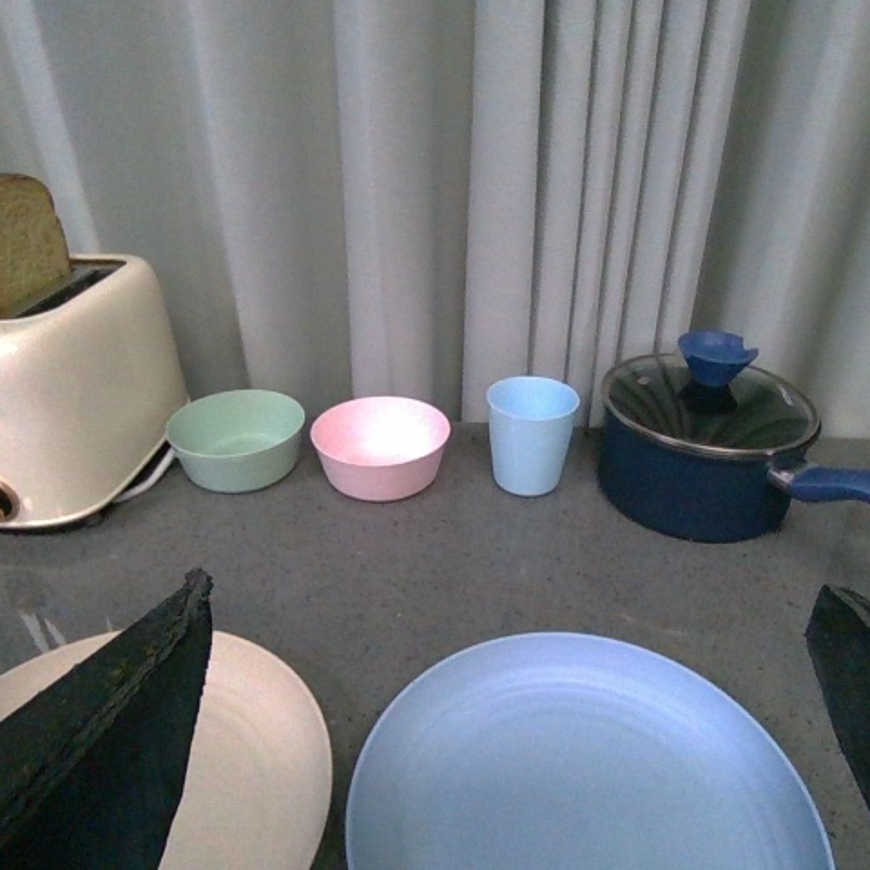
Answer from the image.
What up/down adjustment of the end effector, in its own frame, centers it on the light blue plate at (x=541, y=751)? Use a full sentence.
The up/down move of the end effector in its own frame that lines it up with the light blue plate at (x=541, y=751) is 27.2cm down.

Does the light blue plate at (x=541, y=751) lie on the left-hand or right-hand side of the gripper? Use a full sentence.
With the gripper as reference, the light blue plate at (x=541, y=751) sits to the right.

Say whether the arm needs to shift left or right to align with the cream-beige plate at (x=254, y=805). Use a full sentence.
In the photo, the cream-beige plate at (x=254, y=805) is found to the left of the gripper.

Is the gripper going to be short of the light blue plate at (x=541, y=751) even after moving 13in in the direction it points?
no

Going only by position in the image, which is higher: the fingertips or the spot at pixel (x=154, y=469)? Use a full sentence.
The spot at pixel (x=154, y=469) is higher in the image.

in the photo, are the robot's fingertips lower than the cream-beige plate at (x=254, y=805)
No.

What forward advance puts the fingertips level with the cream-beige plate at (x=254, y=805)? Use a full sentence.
Depth-wise, along the approach, the cream-beige plate at (x=254, y=805) lies in front of the fingers by 14.5cm.

